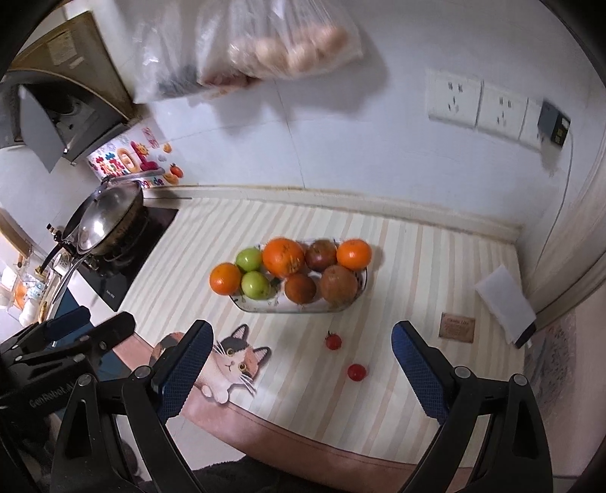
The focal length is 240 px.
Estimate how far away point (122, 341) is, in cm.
11.9
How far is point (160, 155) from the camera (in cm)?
61.5
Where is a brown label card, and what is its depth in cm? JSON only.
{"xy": [457, 327], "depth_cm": 34.6}
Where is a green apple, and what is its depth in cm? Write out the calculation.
Pixel: (255, 284)
Endpoints: (241, 285), (270, 285)
Size in the image = 270 − 241 = 29 px
Real size ≈ 5.5 cm
Distance from the camera = focal length × real size / size in the image = 240 × 5.5 / 29 = 45.5 cm
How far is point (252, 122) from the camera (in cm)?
43.6
